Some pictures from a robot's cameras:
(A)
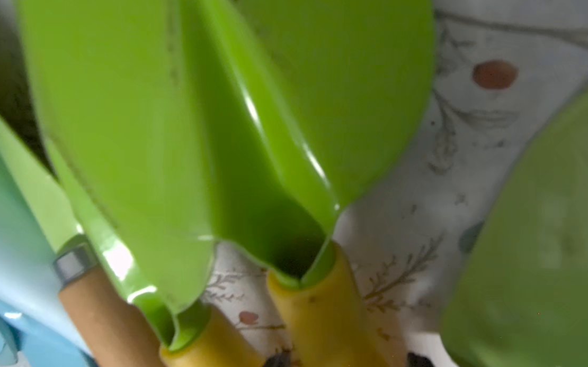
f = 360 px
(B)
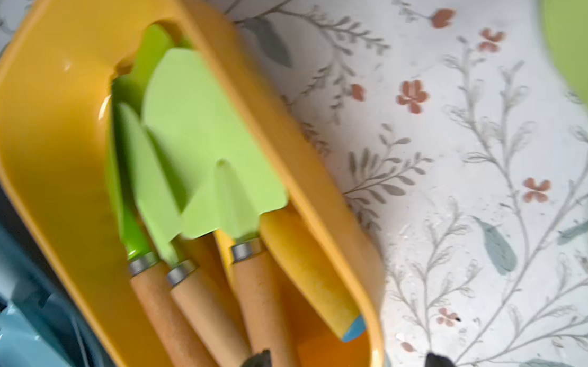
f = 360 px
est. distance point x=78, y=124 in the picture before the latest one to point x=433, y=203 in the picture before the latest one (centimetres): 7.7
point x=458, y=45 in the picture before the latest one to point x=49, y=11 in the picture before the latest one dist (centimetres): 7.6
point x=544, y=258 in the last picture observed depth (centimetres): 17.3
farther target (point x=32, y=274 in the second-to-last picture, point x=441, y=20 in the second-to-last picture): point x=32, y=274 in the second-to-last picture
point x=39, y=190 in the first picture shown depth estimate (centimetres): 10.9
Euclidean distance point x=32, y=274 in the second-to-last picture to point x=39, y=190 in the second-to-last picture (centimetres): 2.8
